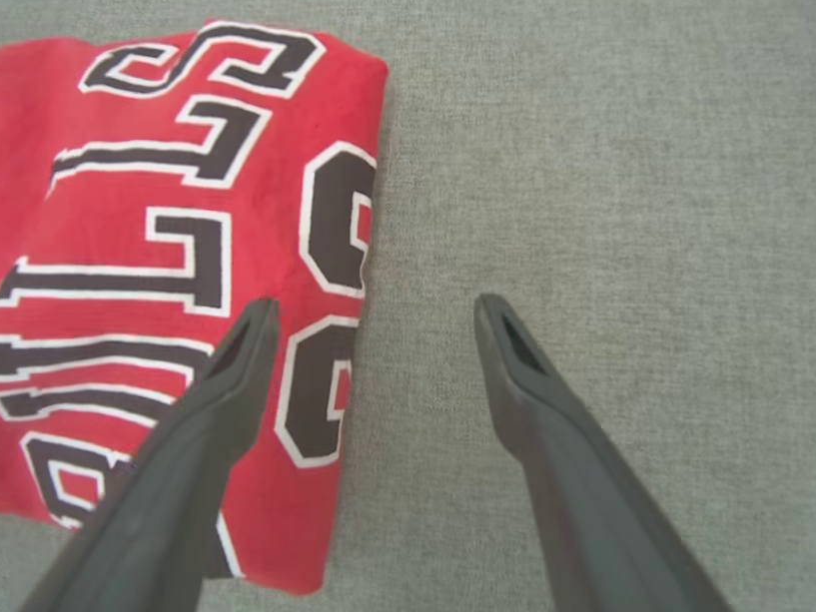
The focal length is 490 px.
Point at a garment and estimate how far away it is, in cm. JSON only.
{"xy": [36, 207], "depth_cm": 13.2}
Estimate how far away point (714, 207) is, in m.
0.149
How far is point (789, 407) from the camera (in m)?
0.136
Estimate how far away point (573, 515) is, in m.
0.067
